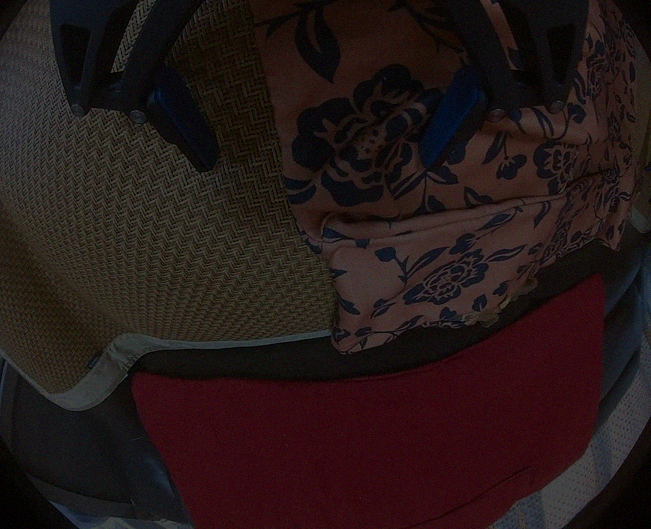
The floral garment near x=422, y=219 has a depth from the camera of 13.8 centimeters.
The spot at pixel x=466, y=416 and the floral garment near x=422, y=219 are 25.2 centimeters apart.
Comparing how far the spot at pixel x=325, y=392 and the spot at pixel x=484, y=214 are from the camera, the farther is the spot at pixel x=325, y=392.
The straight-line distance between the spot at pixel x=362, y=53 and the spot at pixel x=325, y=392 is 29.5 centimeters.
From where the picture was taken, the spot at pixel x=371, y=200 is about 12.9 centimeters away.
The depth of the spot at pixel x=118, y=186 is 11.3 centimeters.
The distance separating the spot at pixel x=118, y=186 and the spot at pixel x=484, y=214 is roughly 23.8 centimeters.
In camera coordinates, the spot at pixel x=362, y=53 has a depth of 8.3 centimeters.
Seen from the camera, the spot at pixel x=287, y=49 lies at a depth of 8.0 centimeters.
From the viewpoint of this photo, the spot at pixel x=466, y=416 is 21.0 centimeters away.
